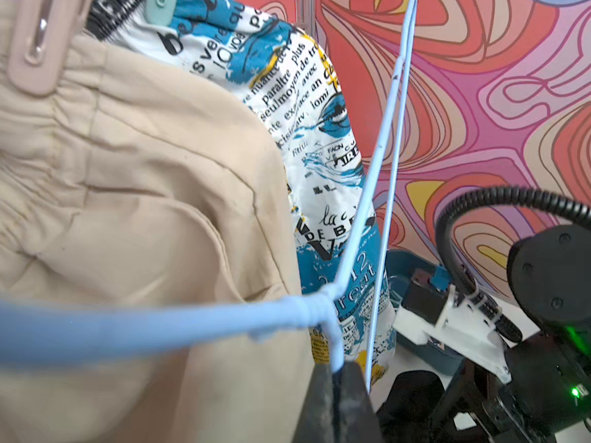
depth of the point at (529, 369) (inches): 9.6
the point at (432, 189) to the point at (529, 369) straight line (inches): 21.3
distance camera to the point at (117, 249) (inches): 5.8
